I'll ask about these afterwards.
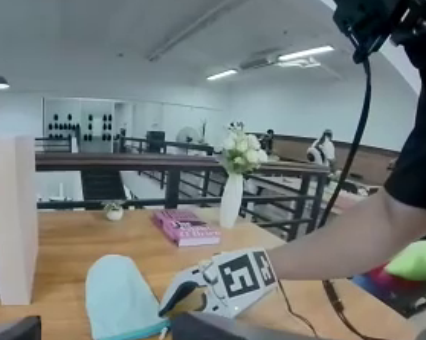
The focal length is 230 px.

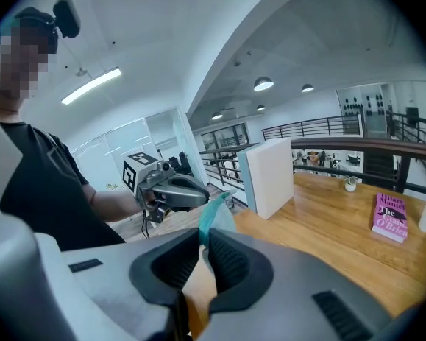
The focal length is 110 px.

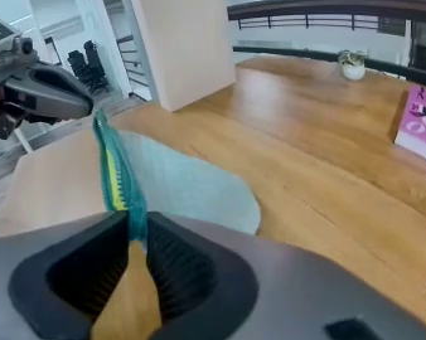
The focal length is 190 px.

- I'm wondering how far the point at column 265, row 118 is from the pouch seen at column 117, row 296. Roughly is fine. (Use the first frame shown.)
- about 6.0 m
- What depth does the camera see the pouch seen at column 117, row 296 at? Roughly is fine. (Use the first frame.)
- about 0.4 m
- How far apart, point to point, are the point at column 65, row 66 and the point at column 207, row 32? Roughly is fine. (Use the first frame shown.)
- about 3.2 m
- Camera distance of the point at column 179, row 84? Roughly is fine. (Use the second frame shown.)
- about 2.5 m
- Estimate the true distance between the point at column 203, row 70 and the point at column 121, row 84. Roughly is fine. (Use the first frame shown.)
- about 2.3 m
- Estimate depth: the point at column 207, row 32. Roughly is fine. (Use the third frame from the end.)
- about 4.6 m
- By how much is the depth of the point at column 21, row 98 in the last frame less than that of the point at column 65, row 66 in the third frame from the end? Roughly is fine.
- 4.3 m
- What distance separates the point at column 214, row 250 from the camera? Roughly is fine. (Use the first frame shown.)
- about 0.7 m
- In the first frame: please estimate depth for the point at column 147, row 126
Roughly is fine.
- about 6.1 m
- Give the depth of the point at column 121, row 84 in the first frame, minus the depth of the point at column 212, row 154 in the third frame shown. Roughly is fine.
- 5.1 m
